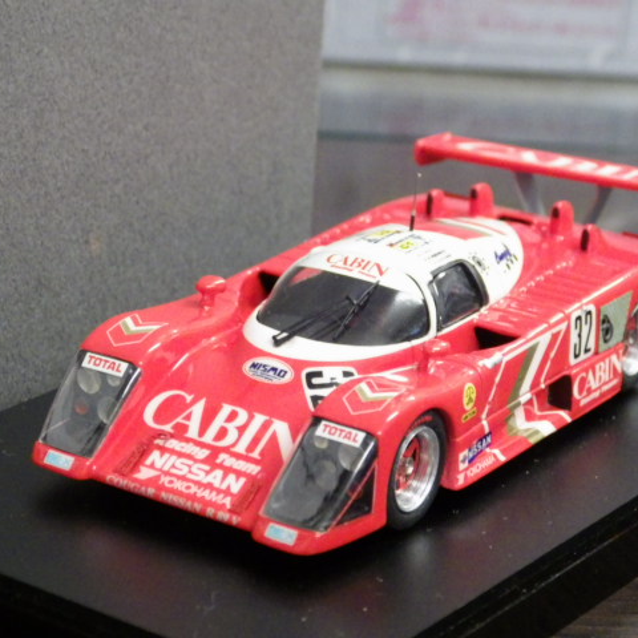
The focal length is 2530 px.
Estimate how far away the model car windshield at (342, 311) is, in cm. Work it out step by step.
Endpoints: (257, 313), (428, 313)
True size ≈ 2.2 cm
Apparent size = 428 − 257 = 171 px
Depth = focal length × true size ÷ apparent size = 2530 × 2.2 ÷ 171 = 32.5 cm
